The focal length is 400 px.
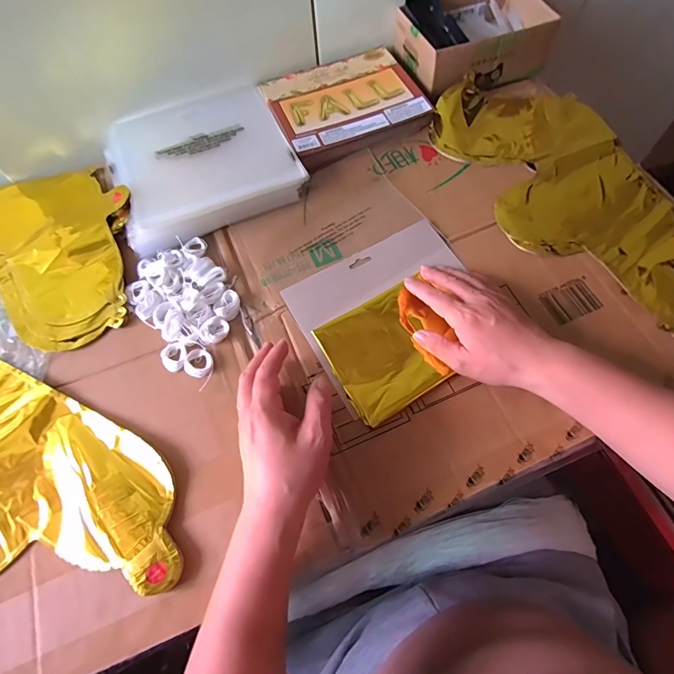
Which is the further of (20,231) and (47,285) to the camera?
(20,231)

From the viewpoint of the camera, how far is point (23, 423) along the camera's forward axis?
0.395 m

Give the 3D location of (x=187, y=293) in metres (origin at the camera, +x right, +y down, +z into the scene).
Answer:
(-0.166, -0.048, 0.449)

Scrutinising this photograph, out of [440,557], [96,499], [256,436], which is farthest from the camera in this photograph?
[440,557]

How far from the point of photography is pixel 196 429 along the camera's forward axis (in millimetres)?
386

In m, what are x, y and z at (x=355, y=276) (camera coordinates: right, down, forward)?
(0.021, -0.068, 0.454)

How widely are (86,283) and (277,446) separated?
32.6 centimetres

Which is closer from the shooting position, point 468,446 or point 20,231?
point 468,446

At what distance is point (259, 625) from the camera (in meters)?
0.269

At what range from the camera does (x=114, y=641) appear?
32.3 cm

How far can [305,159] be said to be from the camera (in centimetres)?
51.0

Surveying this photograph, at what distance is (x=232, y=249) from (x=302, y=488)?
306 millimetres

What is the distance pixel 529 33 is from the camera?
531 mm

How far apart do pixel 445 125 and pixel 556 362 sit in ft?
1.222

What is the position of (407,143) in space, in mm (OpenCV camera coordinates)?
(96, -263, 548)

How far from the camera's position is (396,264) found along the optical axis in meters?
0.459

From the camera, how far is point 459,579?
455 mm

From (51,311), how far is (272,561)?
373 millimetres

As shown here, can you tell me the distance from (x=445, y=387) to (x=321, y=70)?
0.496m

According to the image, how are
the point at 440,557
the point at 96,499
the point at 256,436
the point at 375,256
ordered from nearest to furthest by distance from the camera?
the point at 256,436
the point at 96,499
the point at 375,256
the point at 440,557

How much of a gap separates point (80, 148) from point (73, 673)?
606mm

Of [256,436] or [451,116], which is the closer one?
[256,436]

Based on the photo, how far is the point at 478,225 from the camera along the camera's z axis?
0.474 metres
